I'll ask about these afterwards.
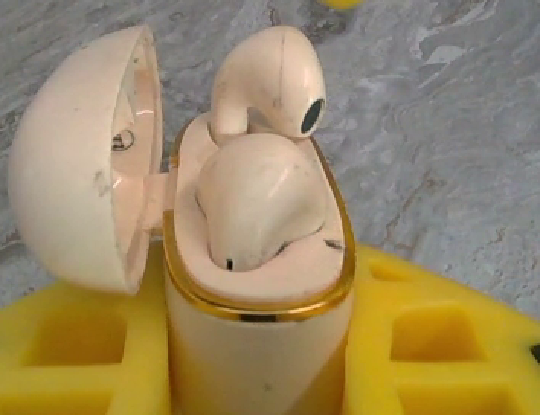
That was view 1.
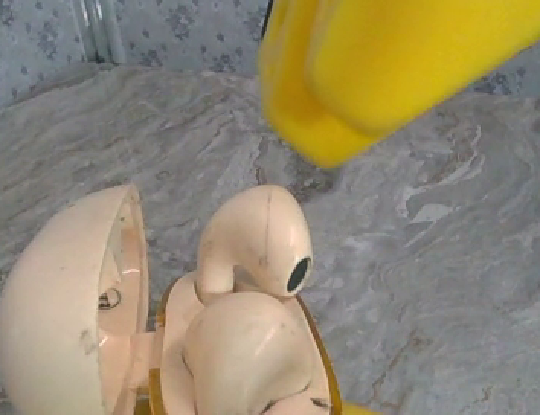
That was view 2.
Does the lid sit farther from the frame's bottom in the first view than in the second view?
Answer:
Yes.
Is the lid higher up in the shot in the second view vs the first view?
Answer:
No.
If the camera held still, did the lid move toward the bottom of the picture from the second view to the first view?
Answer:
No.
